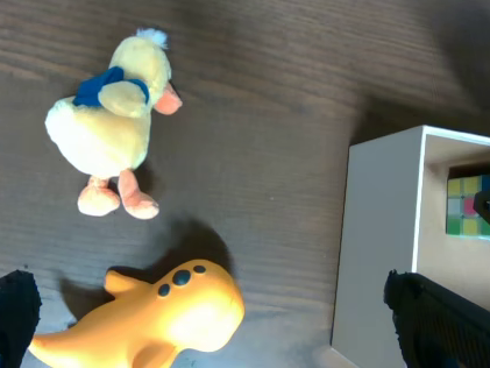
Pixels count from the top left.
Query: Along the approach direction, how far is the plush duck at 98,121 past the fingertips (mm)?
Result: I'd say 180 mm.
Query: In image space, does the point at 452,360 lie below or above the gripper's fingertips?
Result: The point at 452,360 appears below the gripper's fingertips in the camera image.
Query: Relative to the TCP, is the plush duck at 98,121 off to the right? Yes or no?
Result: no
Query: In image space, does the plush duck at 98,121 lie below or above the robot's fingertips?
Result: The plush duck at 98,121 appears above the robot's fingertips in the photo.
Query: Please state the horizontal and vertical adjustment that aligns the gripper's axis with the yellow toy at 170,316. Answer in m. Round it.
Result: The gripper should go 0.03 m left and 0.14 m down.
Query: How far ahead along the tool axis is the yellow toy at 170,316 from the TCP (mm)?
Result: 116 mm from the fingertips.
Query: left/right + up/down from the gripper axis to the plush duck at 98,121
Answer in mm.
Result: The sideways and vertical offset from the gripper's axis to the plush duck at 98,121 is 79 mm left and 21 mm down.
